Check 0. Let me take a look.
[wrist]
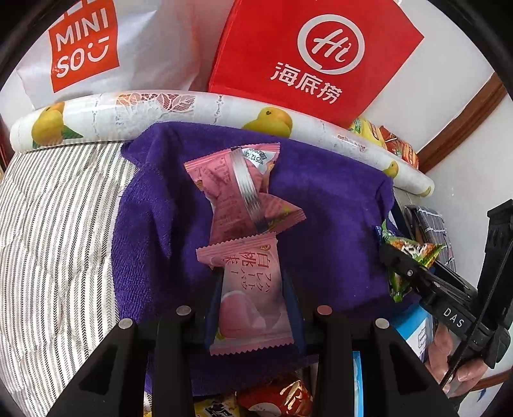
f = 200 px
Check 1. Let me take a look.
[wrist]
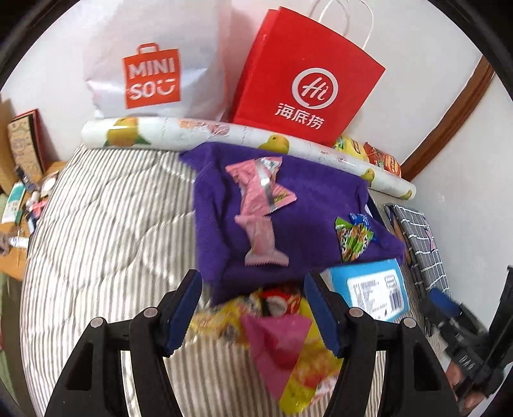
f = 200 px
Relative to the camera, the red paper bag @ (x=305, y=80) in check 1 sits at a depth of 25.7 cm.
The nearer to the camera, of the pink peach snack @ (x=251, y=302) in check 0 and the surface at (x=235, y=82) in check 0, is the pink peach snack @ (x=251, y=302) in check 0.
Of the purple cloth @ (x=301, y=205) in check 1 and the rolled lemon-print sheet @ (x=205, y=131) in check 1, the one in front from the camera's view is the rolled lemon-print sheet.
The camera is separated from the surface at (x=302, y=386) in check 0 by 10.4 cm.
